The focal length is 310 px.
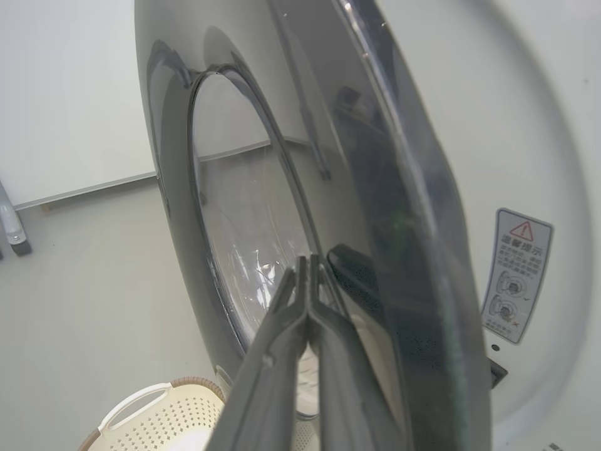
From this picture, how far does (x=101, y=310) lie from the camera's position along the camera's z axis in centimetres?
79.0

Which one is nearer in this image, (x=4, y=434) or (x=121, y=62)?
(x=4, y=434)

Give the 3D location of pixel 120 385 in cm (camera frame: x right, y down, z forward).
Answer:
(-37.4, 33.3, 64.6)

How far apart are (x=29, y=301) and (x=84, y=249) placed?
21.5 cm

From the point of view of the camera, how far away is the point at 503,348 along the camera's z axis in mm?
194

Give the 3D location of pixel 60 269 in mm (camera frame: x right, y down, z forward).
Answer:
(-679, 123, 883)

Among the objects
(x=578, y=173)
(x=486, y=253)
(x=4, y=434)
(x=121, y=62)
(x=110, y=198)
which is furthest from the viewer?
(x=110, y=198)

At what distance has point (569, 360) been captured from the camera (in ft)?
0.545

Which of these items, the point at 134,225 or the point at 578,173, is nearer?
the point at 578,173

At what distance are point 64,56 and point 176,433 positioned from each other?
105.3 centimetres

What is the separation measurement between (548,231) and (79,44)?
121.5 cm

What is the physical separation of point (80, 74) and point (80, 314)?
0.724 metres

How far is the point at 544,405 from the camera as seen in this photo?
185 millimetres

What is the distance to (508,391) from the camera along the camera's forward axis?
7.93 inches

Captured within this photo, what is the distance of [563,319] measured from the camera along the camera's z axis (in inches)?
6.42

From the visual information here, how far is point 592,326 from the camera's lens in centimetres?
15.1

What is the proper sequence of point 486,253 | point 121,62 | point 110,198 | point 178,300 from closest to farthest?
point 486,253 → point 178,300 → point 121,62 → point 110,198

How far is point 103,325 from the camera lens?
0.754 m

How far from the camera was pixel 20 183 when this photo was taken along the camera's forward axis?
1.020 m

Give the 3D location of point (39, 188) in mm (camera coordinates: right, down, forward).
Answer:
(-896, -128, 1065)

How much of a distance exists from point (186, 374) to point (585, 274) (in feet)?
2.373

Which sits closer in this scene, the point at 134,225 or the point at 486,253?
the point at 486,253

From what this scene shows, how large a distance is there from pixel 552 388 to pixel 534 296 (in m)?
0.061
